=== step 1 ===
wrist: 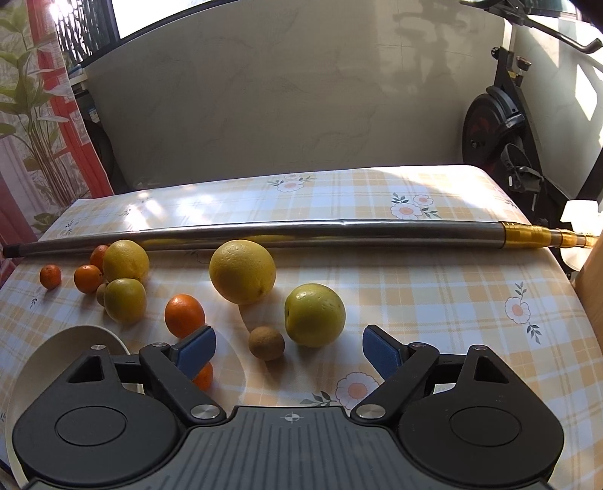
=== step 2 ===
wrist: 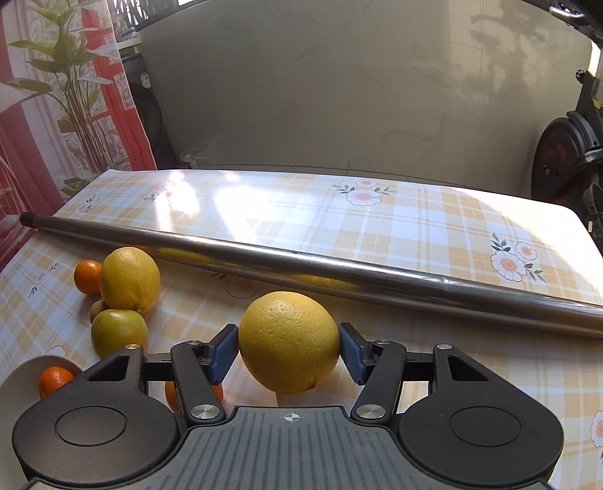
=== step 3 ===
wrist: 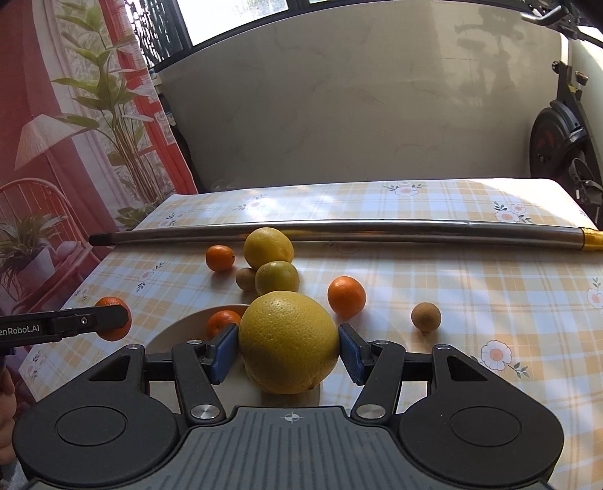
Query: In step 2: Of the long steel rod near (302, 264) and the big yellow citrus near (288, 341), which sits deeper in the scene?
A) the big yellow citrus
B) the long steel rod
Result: B
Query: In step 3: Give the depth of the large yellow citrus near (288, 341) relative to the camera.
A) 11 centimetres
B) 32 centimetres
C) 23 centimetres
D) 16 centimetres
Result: A
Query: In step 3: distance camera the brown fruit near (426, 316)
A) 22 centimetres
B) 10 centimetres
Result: A
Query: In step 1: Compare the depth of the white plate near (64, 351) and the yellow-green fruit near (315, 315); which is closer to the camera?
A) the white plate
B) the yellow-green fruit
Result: B
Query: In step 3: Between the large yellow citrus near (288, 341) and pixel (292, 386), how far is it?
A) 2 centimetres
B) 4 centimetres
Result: A
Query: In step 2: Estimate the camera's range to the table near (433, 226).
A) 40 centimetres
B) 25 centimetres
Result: B
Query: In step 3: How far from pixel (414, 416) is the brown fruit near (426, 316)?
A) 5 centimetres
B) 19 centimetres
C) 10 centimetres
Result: B
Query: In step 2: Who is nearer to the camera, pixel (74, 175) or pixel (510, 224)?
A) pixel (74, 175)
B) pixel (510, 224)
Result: B
